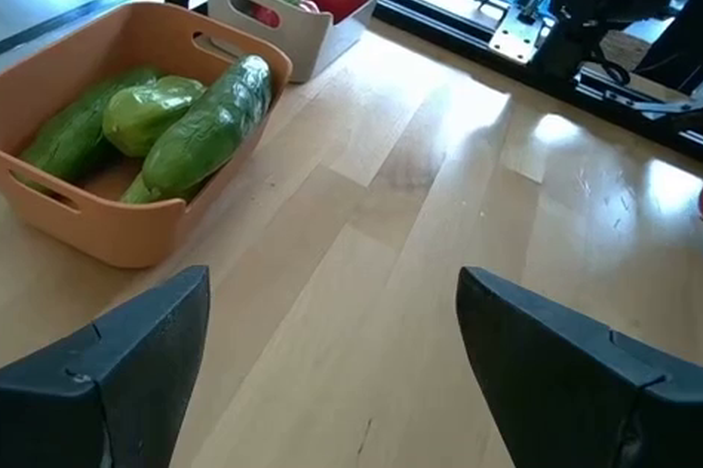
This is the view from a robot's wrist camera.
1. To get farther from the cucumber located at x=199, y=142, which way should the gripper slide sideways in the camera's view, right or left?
right
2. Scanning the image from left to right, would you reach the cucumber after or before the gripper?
before
